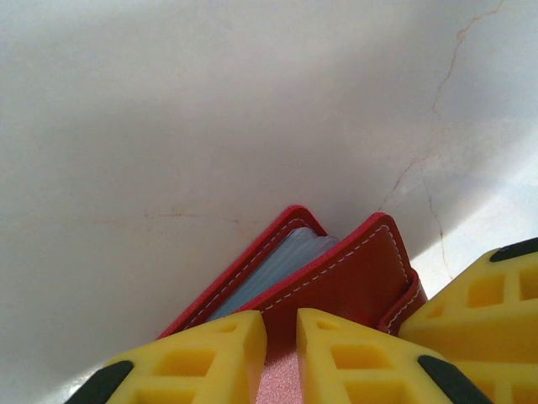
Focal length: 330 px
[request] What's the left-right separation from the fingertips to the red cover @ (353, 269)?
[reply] 2.3 cm to the right.
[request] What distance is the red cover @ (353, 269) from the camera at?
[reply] 9.8 cm.
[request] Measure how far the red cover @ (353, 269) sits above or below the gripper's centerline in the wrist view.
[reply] 1.1 cm up.
